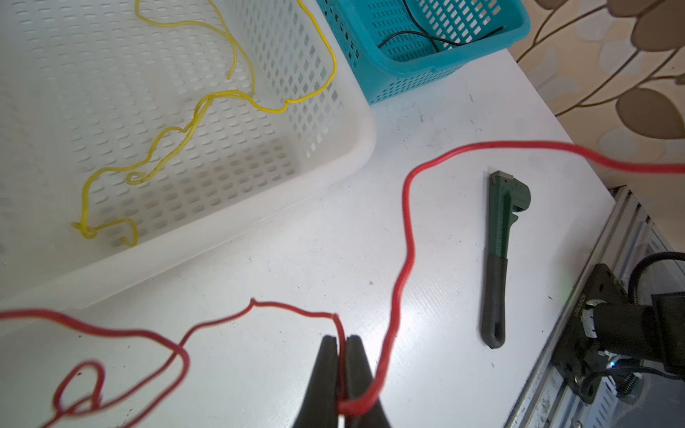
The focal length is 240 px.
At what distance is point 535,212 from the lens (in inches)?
14.92

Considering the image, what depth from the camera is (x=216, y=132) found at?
0.245 metres

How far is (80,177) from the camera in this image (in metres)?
0.201

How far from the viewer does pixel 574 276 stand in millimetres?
374

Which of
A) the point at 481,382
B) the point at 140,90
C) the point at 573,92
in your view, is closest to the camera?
the point at 140,90

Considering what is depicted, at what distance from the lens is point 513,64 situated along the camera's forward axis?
17.90 inches

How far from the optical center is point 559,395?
309mm

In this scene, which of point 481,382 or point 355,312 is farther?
point 481,382

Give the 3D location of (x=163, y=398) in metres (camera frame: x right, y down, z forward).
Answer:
(-0.143, 0.139, 0.191)

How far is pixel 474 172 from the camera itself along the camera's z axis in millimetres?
357

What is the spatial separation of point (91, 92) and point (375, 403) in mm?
322

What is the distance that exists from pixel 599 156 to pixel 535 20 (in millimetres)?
290

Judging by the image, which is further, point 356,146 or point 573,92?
point 573,92

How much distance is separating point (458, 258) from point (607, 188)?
46.7cm

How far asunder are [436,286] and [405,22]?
0.379 meters

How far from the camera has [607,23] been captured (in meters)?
0.401

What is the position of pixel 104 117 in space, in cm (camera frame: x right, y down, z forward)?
(-21.6, -8.2, 21.7)

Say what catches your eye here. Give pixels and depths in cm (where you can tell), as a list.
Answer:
- red cable (406, 222)
- green wrench (500, 237): 32.5 cm
- yellow cable (200, 111)
